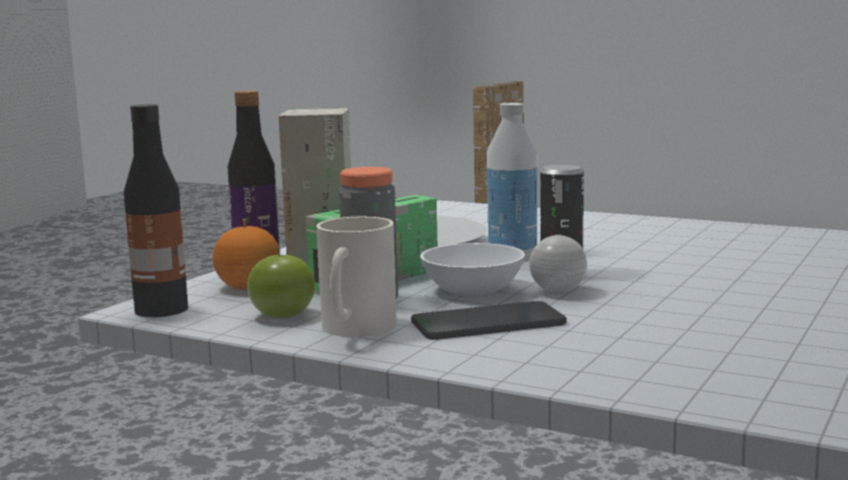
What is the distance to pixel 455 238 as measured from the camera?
1.45 metres

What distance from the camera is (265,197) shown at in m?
1.28

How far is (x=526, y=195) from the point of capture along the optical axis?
4.310ft

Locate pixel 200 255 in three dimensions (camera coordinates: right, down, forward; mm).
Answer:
(-1098, 76, 4980)

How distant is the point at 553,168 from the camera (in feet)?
4.01

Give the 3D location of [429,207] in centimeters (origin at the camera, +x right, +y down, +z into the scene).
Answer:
(0.7, -4.1, 126.9)

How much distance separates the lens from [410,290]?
3.948 feet

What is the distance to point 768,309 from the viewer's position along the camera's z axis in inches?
42.90

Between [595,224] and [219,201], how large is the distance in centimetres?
515.8

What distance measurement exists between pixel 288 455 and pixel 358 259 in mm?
1767

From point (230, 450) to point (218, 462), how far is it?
0.248 ft

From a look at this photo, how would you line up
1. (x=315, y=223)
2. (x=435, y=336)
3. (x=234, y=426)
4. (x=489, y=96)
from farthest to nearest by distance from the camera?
(x=489, y=96) > (x=234, y=426) > (x=315, y=223) > (x=435, y=336)

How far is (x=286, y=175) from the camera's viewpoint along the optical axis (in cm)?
124.1

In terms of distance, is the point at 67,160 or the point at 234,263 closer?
the point at 234,263

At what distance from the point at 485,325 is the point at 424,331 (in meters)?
0.06

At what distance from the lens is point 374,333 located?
1.04 m

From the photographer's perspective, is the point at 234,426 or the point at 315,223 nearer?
the point at 315,223

